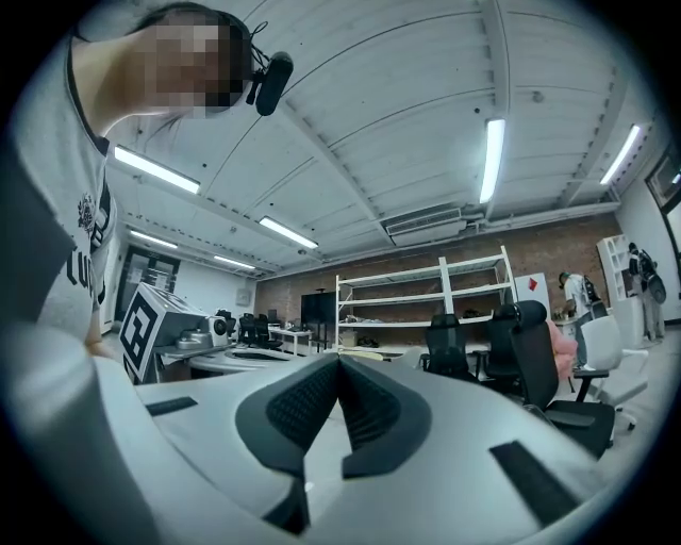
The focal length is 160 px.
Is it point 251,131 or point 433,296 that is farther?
point 433,296

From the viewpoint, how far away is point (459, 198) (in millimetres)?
1949

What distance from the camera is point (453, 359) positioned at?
4.467ft

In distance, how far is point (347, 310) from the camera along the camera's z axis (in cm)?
335.5

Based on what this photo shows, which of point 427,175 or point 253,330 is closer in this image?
point 427,175

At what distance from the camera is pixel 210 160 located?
1322mm

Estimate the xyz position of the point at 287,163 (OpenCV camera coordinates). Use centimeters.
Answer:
(-61.1, -118.8, 156.3)

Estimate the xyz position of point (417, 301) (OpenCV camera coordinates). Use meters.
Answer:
(1.330, 0.575, 2.660)

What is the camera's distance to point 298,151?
4.696ft

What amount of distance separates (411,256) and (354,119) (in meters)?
2.463

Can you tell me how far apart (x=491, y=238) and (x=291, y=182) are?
10.932ft

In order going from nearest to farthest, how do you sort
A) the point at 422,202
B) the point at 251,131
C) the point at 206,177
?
the point at 251,131
the point at 206,177
the point at 422,202

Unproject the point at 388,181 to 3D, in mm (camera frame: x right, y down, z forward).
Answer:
(594, -1122, 1863)

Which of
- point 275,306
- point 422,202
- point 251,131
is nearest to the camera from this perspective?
point 251,131

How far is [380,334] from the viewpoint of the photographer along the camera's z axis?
2.828 metres

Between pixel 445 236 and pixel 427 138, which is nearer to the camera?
pixel 427 138

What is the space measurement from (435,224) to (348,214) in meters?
1.400

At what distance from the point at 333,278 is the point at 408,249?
5.949ft

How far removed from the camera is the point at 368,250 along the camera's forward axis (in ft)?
11.455

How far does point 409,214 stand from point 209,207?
10.464ft

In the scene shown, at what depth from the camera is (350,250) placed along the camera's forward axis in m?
3.790

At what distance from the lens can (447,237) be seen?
2598 mm

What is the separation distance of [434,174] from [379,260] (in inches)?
77.47
